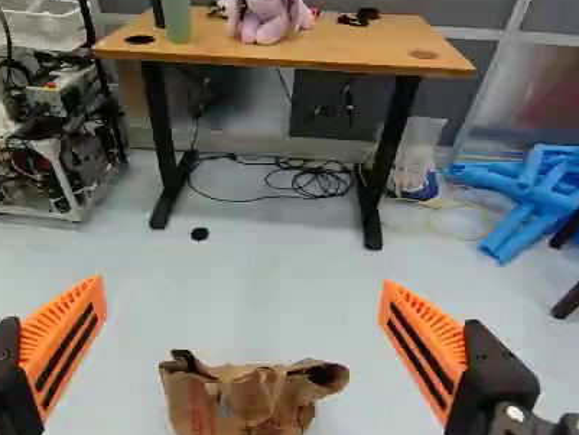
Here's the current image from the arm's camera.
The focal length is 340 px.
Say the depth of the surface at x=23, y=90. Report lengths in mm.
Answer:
1080
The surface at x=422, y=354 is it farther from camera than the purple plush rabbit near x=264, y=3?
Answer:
no
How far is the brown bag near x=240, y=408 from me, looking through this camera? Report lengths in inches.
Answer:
28.9
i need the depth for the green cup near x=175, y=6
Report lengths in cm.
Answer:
91.7
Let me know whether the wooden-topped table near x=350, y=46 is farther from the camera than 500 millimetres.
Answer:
yes
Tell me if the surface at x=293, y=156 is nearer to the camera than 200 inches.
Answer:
yes
